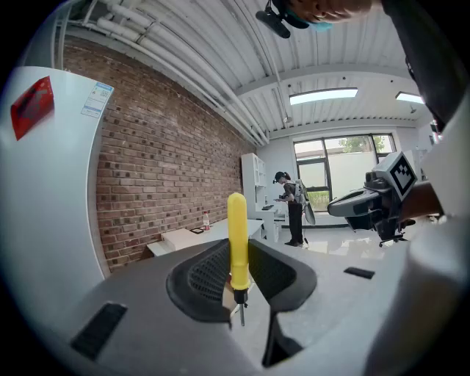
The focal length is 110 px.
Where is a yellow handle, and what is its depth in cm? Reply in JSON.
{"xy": [237, 201], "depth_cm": 10.2}
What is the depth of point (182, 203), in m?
1.076
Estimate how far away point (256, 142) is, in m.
2.973
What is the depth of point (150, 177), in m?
0.806
